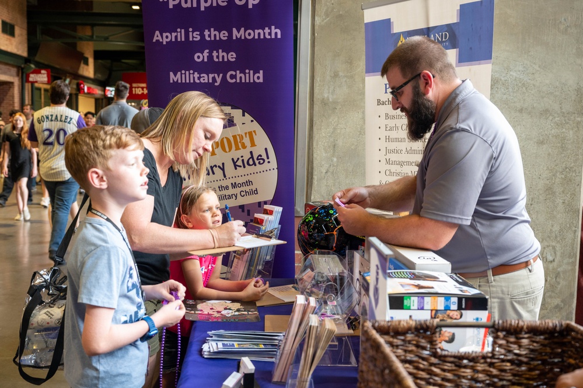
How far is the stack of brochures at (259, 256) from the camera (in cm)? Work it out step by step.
Opposite edges: (264, 205), (249, 279)
Actual span ~ 33.5 cm
Apparent span = sqrt((264 - 249)**2 + (279 - 205)**2) = 76 px
Focal length ~ 520 px
Distance from the camera = focal length * actual span / apparent span = 520 * 33.5 / 76 = 229.2 cm
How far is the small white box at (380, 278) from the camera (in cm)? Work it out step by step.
Opposite edges: (378, 239), (378, 320)
Actual span ~ 16.4 cm
Apparent span = 320 - 239 = 81 px
Distance from the camera = focal length * actual span / apparent span = 520 * 16.4 / 81 = 105.3 cm
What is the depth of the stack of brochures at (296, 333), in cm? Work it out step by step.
Opposite edges: (308, 297), (280, 382)
Actual span ~ 22.2 cm
Apparent span = sqrt((308 - 280)**2 + (382 - 297)**2) = 89 px
Distance from the camera = focal length * actual span / apparent span = 520 * 22.2 / 89 = 129.7 cm
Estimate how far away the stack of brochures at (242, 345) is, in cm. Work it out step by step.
Opposite edges: (203, 343), (278, 347)
Actual span ~ 22.3 cm
Apparent span = sqrt((278 - 203)**2 + (347 - 343)**2) = 75 px
Distance from the camera = focal length * actual span / apparent span = 520 * 22.3 / 75 = 154.6 cm
